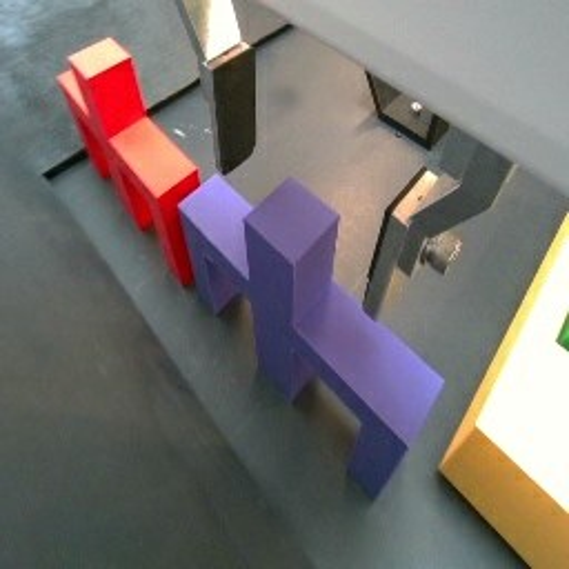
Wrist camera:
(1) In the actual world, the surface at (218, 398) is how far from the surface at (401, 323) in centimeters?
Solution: roughly 13.0 cm
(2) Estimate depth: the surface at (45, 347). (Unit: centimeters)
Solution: roughly 16.4 cm
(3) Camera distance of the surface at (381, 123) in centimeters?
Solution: roughly 35.4 cm
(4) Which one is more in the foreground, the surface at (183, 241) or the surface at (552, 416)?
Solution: the surface at (552, 416)
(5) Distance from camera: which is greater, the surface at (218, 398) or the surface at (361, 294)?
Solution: the surface at (361, 294)
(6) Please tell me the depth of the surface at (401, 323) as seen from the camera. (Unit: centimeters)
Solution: roughly 24.3 cm
